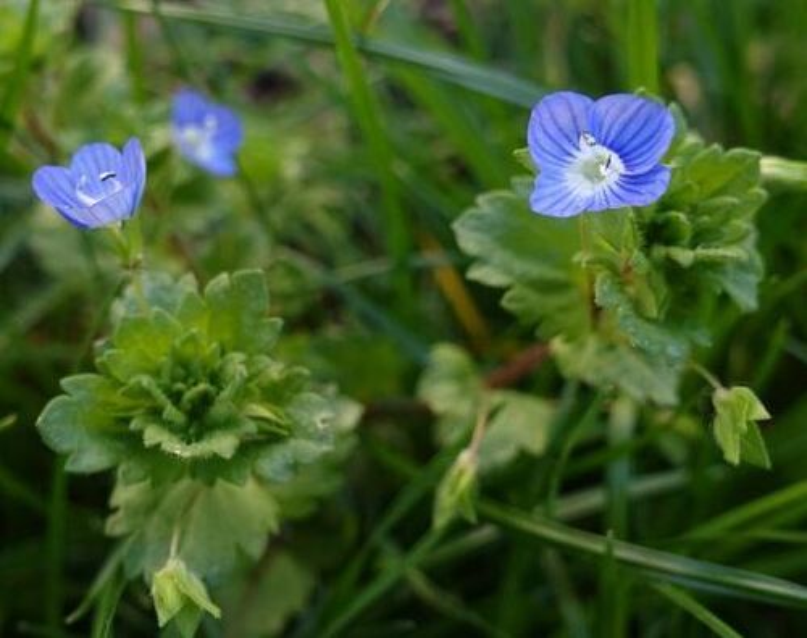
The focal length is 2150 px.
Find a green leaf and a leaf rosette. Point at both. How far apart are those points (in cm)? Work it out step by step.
Green leaf: at (192, 524), depth ≈ 17.3 cm
Leaf rosette: at (199, 423), depth ≈ 16.7 cm
Offset across the image ≈ 0.8 cm
Depth offset = 17.3 - 16.7 = 0.6 cm
Total distance = √(offset across the image² + depth offset²) = √(0.8² + 0.6²) = 1.0 cm
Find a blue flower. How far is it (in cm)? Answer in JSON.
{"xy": [597, 152], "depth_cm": 16.0}
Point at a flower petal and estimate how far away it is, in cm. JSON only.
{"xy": [633, 130], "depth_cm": 15.8}
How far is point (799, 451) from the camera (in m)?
0.197
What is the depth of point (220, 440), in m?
0.163
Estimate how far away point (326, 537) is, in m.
0.203
